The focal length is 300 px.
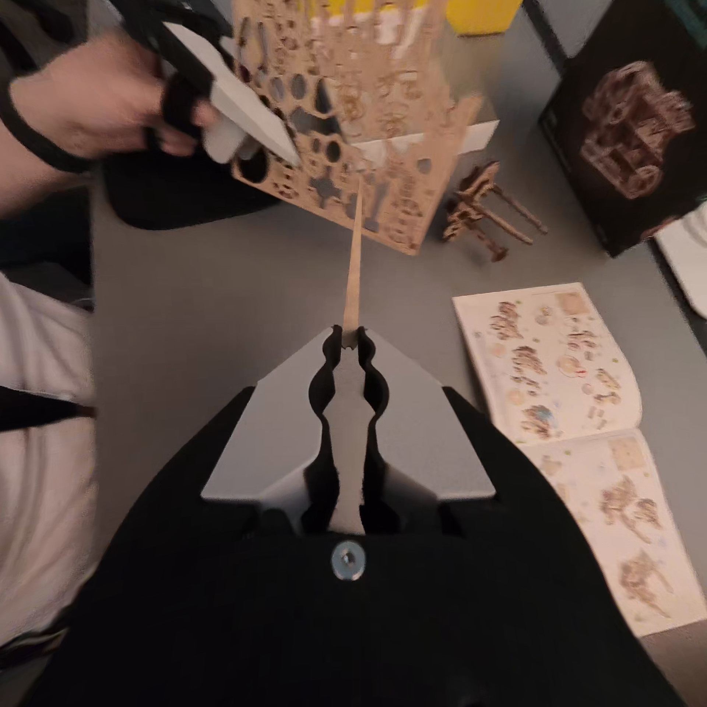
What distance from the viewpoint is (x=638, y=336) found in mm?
303

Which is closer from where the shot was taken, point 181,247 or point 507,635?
point 507,635

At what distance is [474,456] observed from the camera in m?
0.072

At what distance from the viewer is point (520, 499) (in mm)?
63

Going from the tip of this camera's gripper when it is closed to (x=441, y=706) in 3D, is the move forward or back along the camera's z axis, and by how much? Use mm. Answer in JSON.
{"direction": "back", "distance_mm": 116}

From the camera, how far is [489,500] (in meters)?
0.063

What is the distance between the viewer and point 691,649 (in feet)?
0.773

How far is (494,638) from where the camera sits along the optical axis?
1.65 inches

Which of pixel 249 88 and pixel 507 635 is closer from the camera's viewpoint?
pixel 507 635

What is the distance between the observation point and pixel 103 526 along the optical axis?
0.230m

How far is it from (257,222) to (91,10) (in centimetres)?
36.7

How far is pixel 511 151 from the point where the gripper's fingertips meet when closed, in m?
0.360

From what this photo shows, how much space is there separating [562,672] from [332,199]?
0.252 metres

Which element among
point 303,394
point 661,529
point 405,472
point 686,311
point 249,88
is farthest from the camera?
point 686,311

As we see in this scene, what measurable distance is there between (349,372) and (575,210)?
0.321 metres

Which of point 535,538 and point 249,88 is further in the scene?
point 249,88

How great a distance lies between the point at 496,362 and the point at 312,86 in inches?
10.04

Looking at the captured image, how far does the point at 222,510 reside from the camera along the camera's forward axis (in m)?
0.062

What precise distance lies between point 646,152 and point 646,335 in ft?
0.558

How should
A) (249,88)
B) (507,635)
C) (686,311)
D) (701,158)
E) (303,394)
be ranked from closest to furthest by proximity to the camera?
(507,635) < (303,394) < (249,88) < (701,158) < (686,311)

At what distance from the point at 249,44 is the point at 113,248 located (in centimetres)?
21.5

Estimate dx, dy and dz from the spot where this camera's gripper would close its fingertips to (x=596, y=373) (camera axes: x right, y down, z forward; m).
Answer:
(0.225, 0.032, 0.120)

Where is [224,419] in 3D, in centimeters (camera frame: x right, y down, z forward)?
(-3.6, 1.9, 8.3)

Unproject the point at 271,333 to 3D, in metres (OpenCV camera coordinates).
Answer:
(-0.077, -0.019, 0.278)

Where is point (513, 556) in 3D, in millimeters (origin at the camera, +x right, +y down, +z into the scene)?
(29, 37, 54)

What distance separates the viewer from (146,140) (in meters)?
0.255

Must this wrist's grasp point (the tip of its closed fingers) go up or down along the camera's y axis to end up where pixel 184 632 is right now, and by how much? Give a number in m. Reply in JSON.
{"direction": "down", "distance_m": 0.053}
